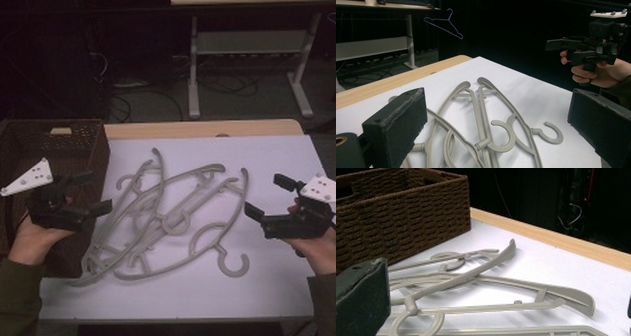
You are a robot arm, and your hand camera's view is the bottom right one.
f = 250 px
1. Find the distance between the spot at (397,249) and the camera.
45.4 centimeters.
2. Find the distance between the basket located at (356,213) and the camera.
38.0 centimeters.
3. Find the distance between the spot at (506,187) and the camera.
150.0 centimeters.
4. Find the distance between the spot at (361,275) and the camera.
6.6 centimeters.
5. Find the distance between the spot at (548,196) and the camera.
147.8 centimeters.
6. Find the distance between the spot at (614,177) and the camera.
145.6 centimeters.
